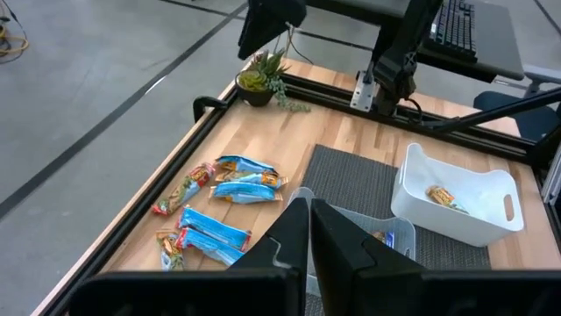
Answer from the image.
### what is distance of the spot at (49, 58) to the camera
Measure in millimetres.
About 2233 mm

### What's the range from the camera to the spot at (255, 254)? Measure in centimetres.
About 6.4 cm

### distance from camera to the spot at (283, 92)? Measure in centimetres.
About 69.2 cm

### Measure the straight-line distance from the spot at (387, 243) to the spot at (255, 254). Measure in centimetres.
About 44.8 cm

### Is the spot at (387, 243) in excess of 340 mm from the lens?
Yes

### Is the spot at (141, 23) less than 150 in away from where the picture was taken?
Yes

